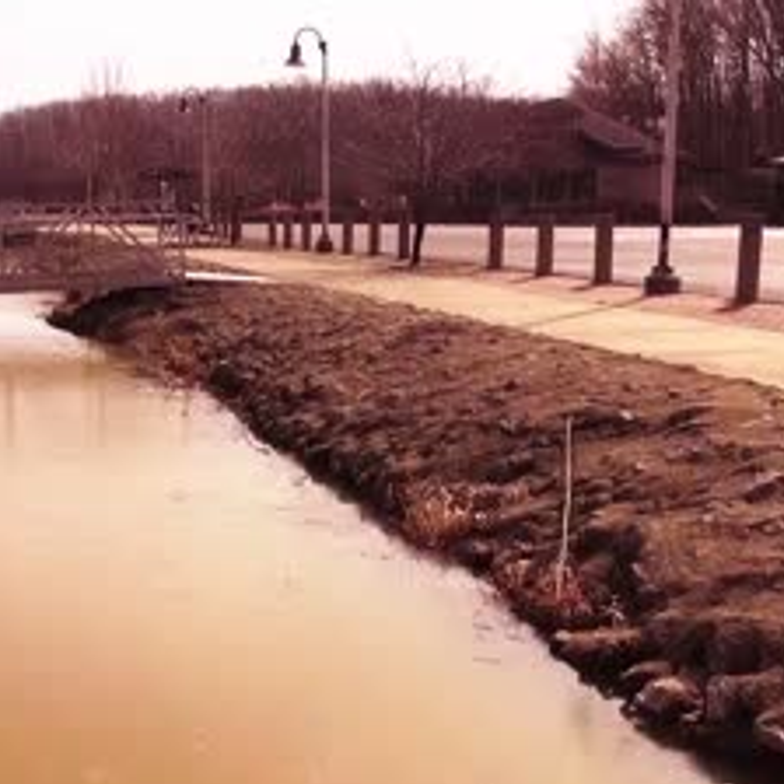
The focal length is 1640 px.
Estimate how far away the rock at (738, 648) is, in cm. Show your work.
Edges: (734, 617), (734, 674)
Real span ~ 23.8 cm
Apparent span = 674 - 617 = 57 px
Depth = focal length * real span / apparent span = 1640 * 23.8 / 57 = 684.8 cm
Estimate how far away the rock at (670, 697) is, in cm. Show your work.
Edges: (631, 701), (702, 701)
Real span ~ 29.7 cm
Apparent span = 702 - 631 = 71 px
Depth = focal length * real span / apparent span = 1640 * 29.7 / 71 = 686.0 cm
